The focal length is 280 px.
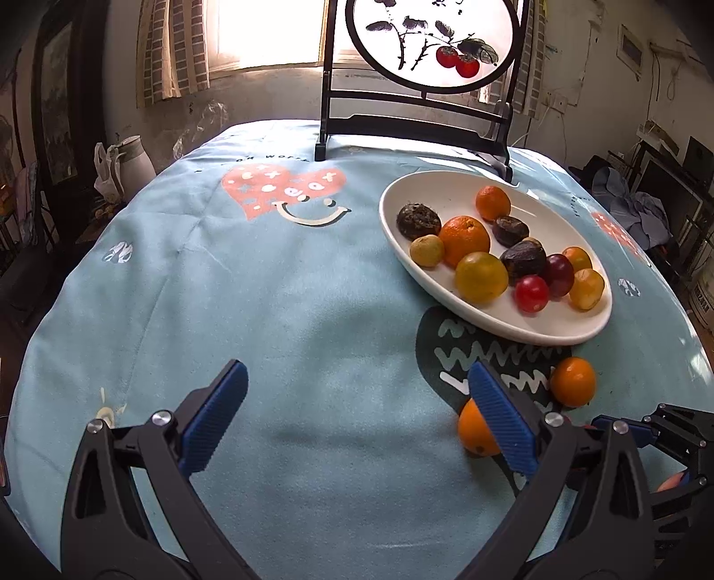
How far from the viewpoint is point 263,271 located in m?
0.21

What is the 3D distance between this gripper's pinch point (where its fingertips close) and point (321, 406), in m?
0.04

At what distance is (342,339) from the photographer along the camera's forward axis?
173 mm

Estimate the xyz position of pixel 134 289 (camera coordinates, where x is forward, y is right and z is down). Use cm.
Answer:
(17.4, -18.6, 0.6)

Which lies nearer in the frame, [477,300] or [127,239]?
[477,300]

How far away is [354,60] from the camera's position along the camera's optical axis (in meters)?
0.79

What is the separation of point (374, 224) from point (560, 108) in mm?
1339

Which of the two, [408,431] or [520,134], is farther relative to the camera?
[520,134]

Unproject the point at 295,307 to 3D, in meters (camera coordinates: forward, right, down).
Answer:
(0.185, -0.042, 0.017)

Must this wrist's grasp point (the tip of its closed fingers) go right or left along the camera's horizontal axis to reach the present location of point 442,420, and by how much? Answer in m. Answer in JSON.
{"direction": "right", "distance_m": 0.049}

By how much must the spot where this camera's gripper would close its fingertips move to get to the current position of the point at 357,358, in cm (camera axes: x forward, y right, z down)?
(3.6, 0.0, 1.2)

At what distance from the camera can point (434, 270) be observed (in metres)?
0.22

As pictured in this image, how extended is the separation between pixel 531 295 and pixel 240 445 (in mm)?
220

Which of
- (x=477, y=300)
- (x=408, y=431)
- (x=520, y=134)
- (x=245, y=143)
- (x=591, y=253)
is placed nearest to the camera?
(x=408, y=431)

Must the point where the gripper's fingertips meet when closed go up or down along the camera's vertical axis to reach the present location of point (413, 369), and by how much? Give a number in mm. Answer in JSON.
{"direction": "down", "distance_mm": 20}

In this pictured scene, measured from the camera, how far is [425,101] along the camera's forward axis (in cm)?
39.6

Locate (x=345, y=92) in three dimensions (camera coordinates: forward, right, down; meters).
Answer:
(0.382, -0.020, -0.322)

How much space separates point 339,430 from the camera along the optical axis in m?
0.13

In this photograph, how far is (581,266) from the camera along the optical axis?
205 mm

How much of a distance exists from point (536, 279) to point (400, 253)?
112mm

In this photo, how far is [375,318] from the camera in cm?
18.4

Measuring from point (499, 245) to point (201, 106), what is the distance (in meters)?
1.20

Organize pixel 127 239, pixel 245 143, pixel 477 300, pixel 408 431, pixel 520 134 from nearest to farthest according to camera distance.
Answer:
pixel 408 431
pixel 477 300
pixel 127 239
pixel 245 143
pixel 520 134

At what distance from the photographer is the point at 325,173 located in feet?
1.11

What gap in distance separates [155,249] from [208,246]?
5.8 centimetres

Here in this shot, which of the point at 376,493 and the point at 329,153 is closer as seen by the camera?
the point at 376,493

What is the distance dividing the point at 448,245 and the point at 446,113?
3.348ft
